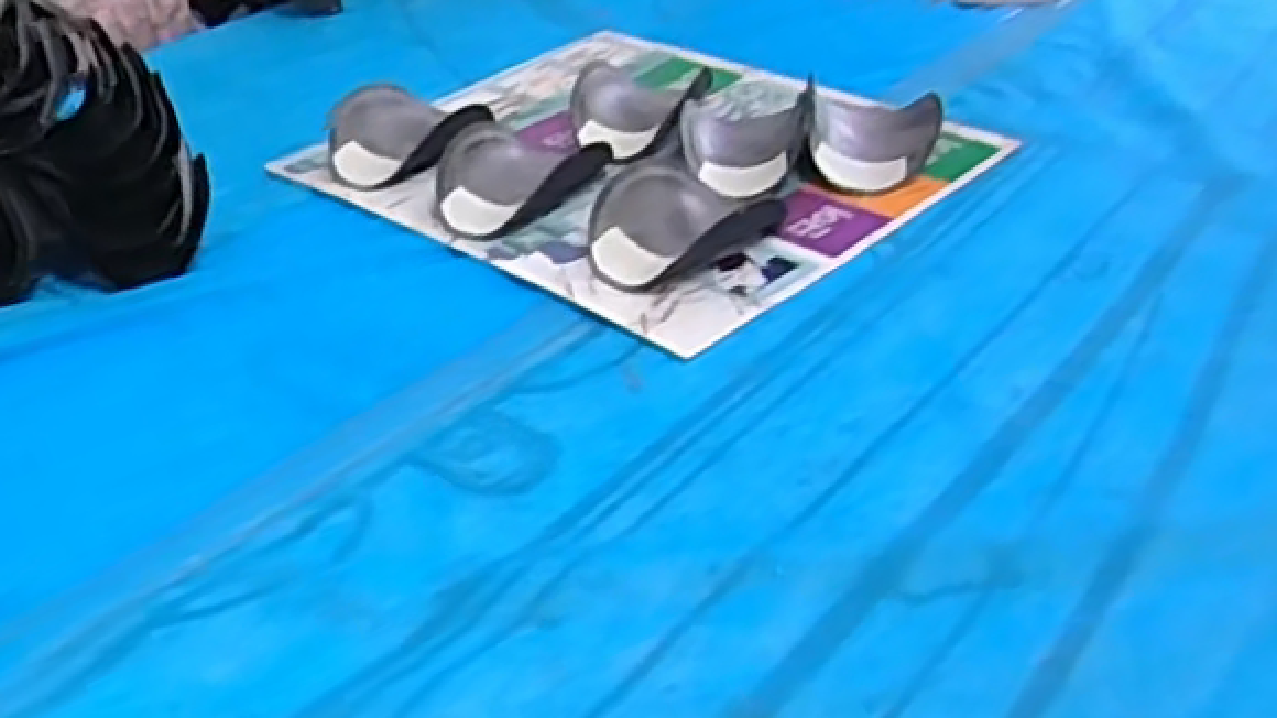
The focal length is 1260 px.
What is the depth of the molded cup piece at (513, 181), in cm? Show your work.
Endpoints: (437, 162), (609, 162)
Real size ≈ 12.9 cm
Size in pixels = 609 - 437 = 172 px
Depth = focal length · real size / size in pixels = 1260 · 12.9 / 172 = 94.5 cm
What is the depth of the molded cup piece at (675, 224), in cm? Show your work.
Endpoints: (591, 268), (783, 201)
Real size ≈ 14.0 cm
Size in pixels = √((783 - 591)² + (268 - 201)²) = 203 px
Depth = focal length · real size / size in pixels = 1260 · 14.0 / 203 = 86.9 cm
